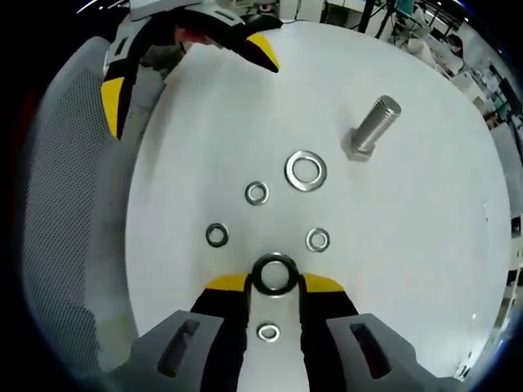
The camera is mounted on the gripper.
object width the washer at (306, 187) - 3.6 cm
the washer at (306, 187) depth (from camera) - 13.9 cm
